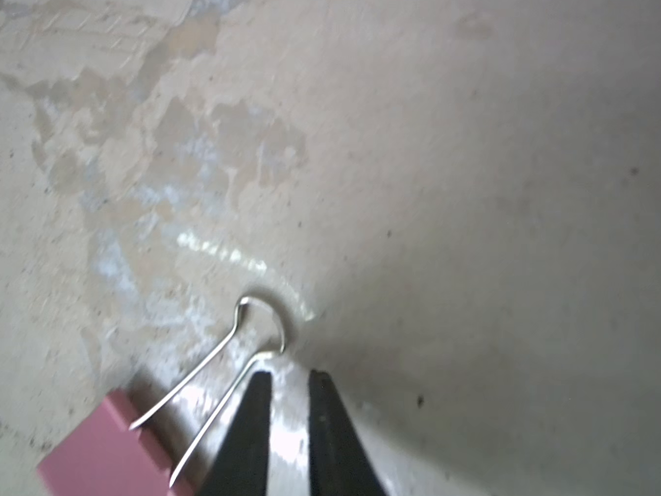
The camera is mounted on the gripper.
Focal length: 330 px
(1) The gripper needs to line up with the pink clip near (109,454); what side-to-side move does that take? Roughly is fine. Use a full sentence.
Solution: Lining my fingers up with the pink clip near (109,454) takes a sideways move of 0.07 m to the left.
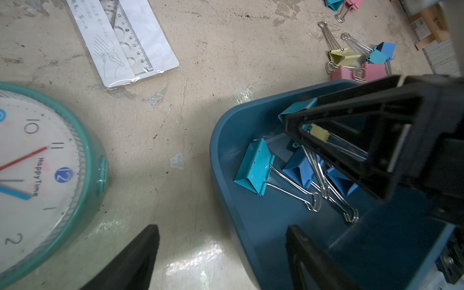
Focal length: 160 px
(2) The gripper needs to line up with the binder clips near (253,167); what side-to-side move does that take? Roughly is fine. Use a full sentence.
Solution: Lining my fingers up with the binder clips near (253,167) takes a sideways move of 0.03 m to the right.
